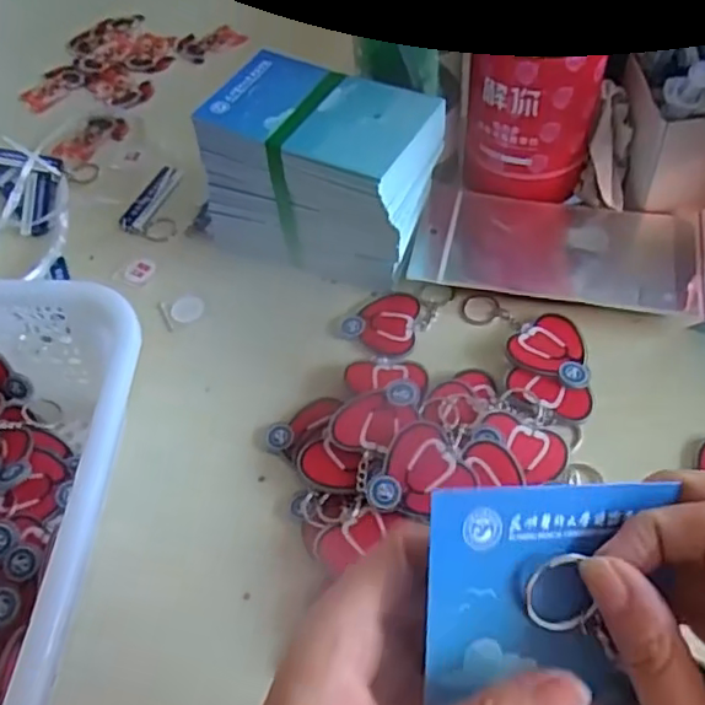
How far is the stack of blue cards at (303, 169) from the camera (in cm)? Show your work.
Opposite edges: (191, 120), (430, 186)
Physical size ≈ 16.6 cm
Size in the image = sqrt((430 - 191)^2 + (186 - 120)^2) = 248 px
Focal length ≈ 730 px
Depth = focal length * physical size / size in the image = 730 * 16.6 / 248 = 48.9 cm
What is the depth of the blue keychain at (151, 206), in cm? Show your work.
Opposite edges: (177, 169), (125, 232)
Physical size ≈ 6.4 cm
Size in the image = sqrt((177 - 125)^2 + (232 - 169)^2) = 82 px
Depth = focal length * physical size / size in the image = 730 * 6.4 / 82 = 57.0 cm
